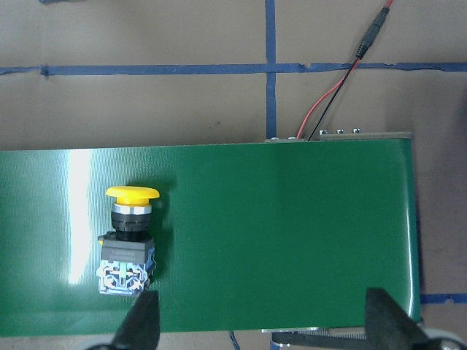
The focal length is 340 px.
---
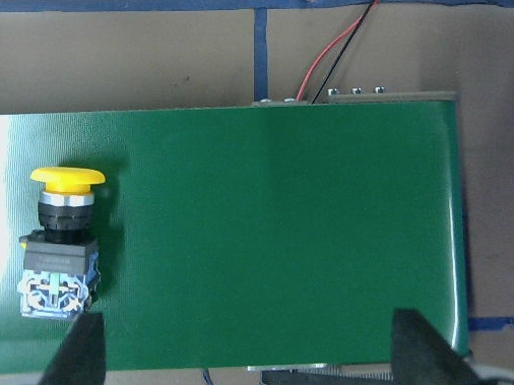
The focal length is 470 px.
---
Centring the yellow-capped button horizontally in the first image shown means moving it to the right.
